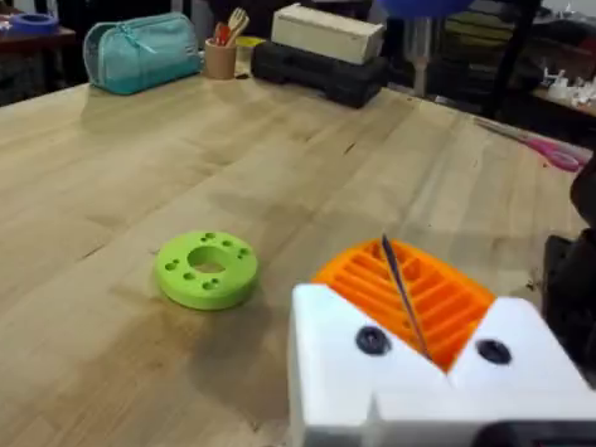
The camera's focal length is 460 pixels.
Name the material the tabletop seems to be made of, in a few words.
Light-coloured wood.
How far from the camera would you say the lime-green disc at x=207, y=270 is, in centimeters? Answer in a sentence.
The picture puts the lime-green disc at x=207, y=270 at a depth of 41.4 cm.
From this vantage point, how far off is the spot at pixel x=110, y=372, in centimeters? Answer in a sentence.
The picture puts the spot at pixel x=110, y=372 at a depth of 31.6 cm.
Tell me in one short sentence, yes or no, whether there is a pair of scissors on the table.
Yes, there is a pair of scissors with pink handles on the right.
Report the depth value at the spot at pixel x=296, y=226. Answer in centimeters. Answer in a sentence.
The camera sees the spot at pixel x=296, y=226 at a depth of 50.6 cm.
Can you tell if the spot at pixel x=350, y=215 is closer to the camera than the spot at pixel x=447, y=135?
Yes
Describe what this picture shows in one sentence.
A white and orange gripper reaches over a light wooden table with a green ring-shaped part on it, and a pouch, boxes and other items toward the back.
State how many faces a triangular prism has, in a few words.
Five faces.
